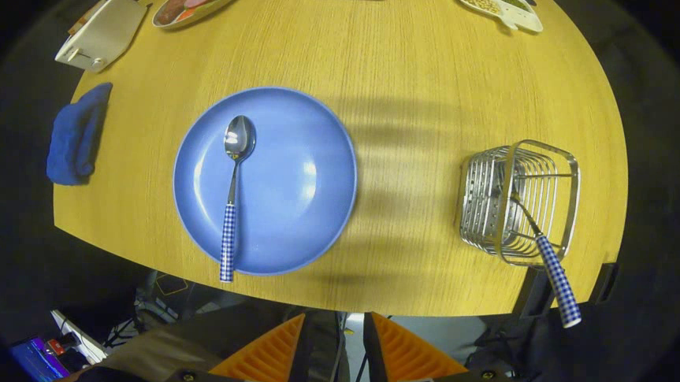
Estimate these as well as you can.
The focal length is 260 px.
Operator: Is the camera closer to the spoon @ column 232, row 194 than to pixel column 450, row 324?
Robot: yes
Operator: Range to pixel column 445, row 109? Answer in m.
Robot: About 0.263 metres from the camera.
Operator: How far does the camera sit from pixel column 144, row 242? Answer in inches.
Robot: About 11.4 inches from the camera.
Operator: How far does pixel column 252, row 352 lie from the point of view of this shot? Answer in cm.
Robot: Maybe 8.9 centimetres.
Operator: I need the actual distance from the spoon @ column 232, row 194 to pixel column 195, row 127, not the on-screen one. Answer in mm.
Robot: Estimated: 101 millimetres.
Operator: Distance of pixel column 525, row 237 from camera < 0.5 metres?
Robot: yes
